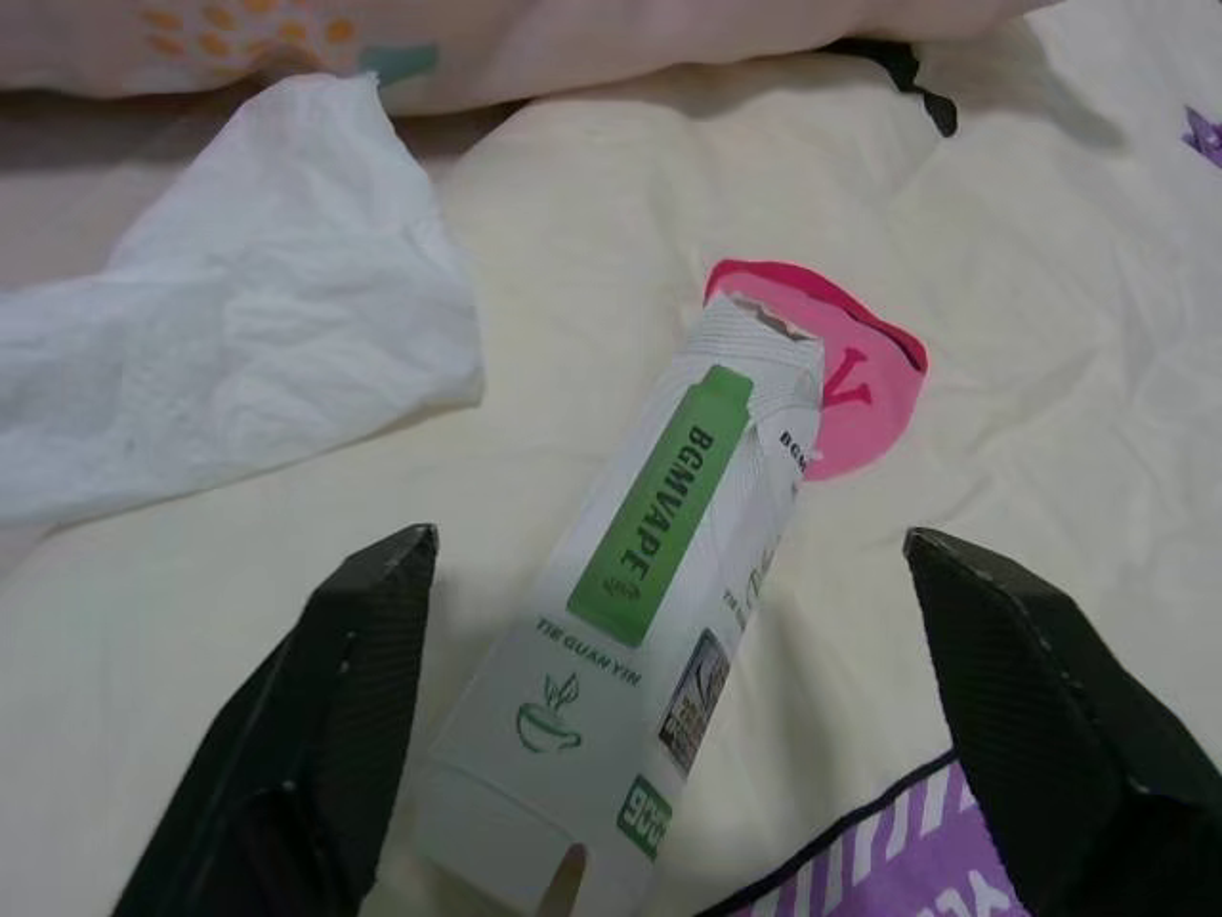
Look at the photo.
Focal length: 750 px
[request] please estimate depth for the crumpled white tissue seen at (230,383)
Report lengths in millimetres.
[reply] 149mm
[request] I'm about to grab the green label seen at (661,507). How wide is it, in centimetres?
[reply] 1.5cm
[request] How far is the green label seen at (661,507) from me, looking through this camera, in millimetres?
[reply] 156mm
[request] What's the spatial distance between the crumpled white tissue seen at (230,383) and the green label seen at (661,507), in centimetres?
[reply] 9.1cm
